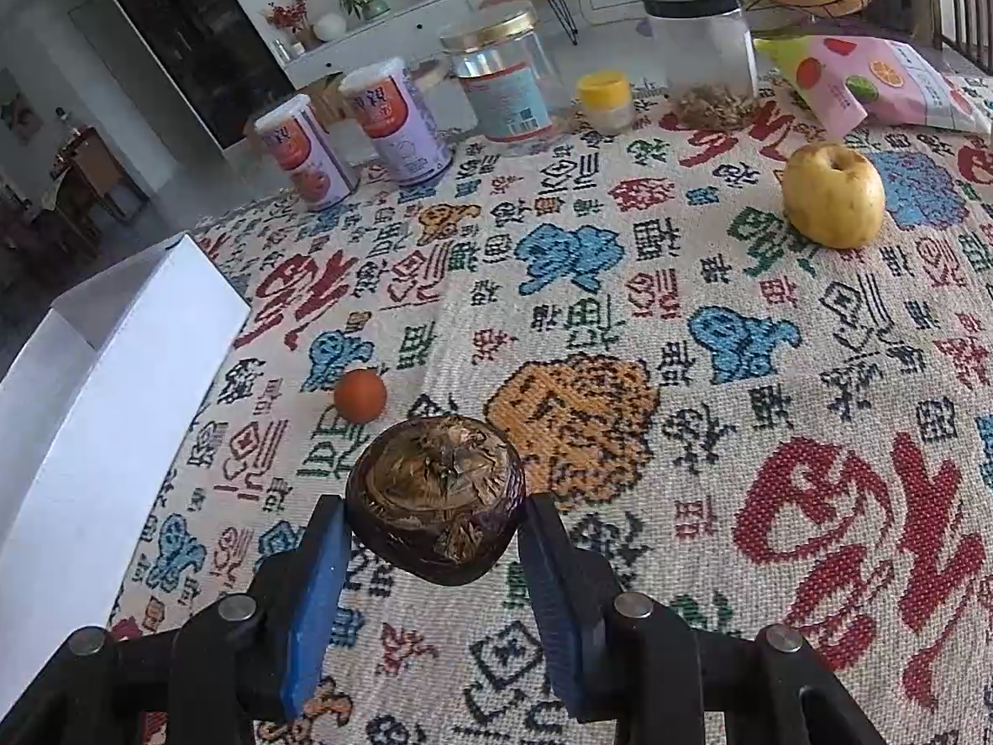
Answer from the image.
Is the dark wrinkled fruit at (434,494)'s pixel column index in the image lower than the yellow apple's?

yes

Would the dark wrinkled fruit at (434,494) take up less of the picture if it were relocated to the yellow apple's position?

yes

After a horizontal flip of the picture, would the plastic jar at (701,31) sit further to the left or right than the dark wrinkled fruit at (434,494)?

left

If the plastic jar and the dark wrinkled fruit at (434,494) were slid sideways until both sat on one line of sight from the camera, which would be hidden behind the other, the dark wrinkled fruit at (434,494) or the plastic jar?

the plastic jar

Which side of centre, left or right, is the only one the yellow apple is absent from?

left

